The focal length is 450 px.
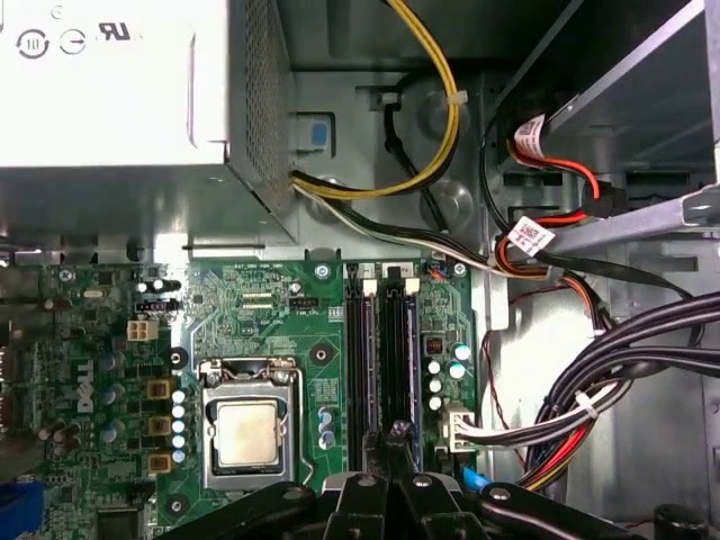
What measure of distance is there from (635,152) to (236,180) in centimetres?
19.9

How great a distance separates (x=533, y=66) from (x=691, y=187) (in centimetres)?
13.1

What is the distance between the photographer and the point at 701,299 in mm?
164

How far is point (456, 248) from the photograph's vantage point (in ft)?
0.757

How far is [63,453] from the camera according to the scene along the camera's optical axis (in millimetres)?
224

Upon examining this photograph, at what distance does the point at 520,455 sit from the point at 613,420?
6.7cm

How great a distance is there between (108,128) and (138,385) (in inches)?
6.79

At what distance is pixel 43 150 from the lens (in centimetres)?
9.3

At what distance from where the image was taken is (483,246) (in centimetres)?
24.8

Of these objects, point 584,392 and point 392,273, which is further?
point 392,273

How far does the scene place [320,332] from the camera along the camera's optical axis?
0.234m

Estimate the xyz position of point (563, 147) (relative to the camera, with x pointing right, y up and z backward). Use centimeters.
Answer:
(9.3, 5.8, -20.2)

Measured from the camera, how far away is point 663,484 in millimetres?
256

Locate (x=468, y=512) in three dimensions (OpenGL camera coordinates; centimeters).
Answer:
(2.3, -4.8, -9.1)

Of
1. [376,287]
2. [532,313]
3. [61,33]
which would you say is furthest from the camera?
[532,313]

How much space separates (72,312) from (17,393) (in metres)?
0.049

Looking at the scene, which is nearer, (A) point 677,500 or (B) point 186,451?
(B) point 186,451

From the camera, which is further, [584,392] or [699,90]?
[584,392]

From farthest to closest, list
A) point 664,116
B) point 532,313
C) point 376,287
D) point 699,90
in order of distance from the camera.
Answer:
point 532,313
point 376,287
point 664,116
point 699,90

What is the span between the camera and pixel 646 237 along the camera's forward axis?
0.124 m

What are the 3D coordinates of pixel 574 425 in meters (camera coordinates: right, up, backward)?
(0.088, -0.061, -0.181)

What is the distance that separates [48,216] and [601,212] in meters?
0.194

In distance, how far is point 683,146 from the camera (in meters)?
0.206
